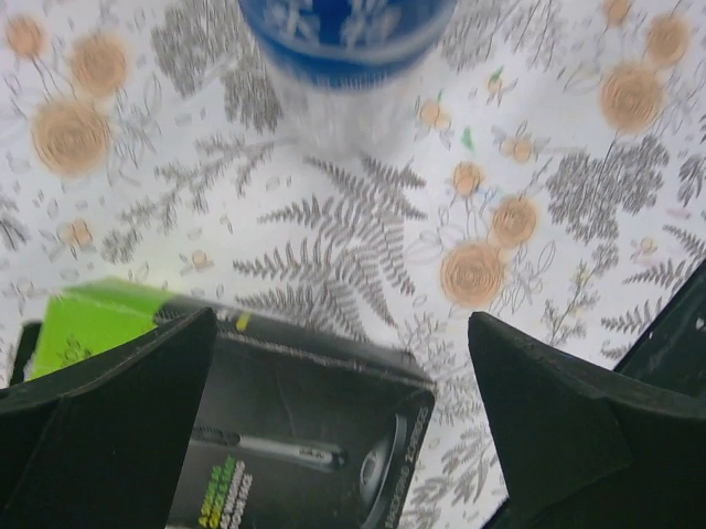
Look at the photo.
Is point column 290, row 420 or point column 213, row 79 the nearer one?
point column 290, row 420
distance camera point column 595, row 74
Give it in millimeters.
259
Tell me how far into the scene point column 389, row 490 sits, measured from the camera. Give it in millimeters.
210
